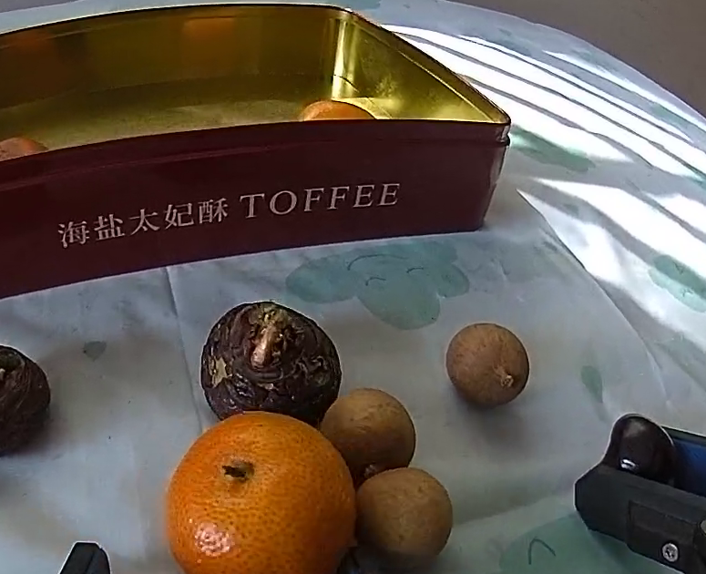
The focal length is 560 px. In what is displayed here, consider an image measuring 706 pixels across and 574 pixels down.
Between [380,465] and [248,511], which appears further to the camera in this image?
[380,465]

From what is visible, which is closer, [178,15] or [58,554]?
[58,554]

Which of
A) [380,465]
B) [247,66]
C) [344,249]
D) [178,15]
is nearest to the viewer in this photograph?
[380,465]

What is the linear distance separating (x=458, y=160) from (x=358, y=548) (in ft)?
0.498

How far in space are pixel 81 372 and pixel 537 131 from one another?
1.058 ft

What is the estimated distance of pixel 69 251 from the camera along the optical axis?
167 mm

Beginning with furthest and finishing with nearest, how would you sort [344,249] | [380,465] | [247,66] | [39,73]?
[247,66], [39,73], [344,249], [380,465]

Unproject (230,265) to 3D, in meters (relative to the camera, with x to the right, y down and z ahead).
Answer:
(-0.042, -0.008, 0.195)

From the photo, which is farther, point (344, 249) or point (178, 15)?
point (178, 15)

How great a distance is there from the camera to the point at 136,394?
14.5cm

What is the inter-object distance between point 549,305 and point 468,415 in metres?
0.073

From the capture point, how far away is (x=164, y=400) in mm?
146

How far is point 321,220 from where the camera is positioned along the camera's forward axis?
0.206 m

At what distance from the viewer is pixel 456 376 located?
0.162m

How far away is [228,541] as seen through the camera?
0.301ft

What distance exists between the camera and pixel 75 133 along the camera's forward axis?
25.7 centimetres

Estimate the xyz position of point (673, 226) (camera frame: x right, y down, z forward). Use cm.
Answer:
(20.1, -4.8, 30.8)

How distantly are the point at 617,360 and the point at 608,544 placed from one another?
78 mm

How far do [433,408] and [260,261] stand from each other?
0.080m

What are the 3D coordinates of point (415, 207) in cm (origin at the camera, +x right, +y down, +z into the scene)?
(2.5, -3.2, 22.0)

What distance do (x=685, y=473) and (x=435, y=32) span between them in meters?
0.484

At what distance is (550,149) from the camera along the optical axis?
1.111 ft

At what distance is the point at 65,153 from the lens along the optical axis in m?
0.147
